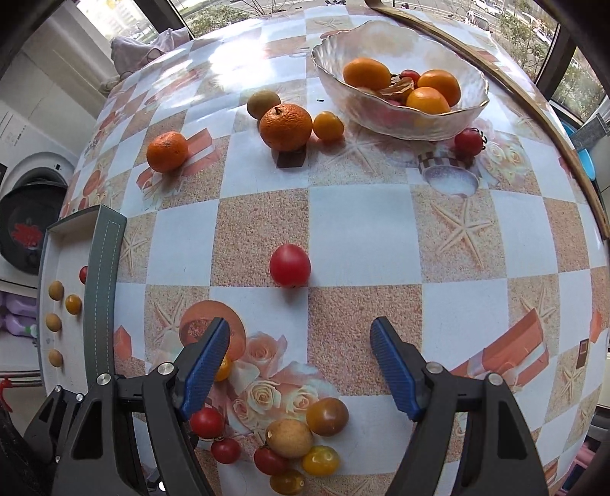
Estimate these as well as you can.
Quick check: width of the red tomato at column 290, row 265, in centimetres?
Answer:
2 cm.
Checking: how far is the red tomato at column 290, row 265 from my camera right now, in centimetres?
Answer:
12 cm.
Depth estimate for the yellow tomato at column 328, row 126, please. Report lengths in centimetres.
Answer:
14 cm.
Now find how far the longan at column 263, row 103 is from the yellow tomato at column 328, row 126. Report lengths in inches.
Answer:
2 in.
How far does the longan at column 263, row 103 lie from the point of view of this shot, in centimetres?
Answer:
15 cm.
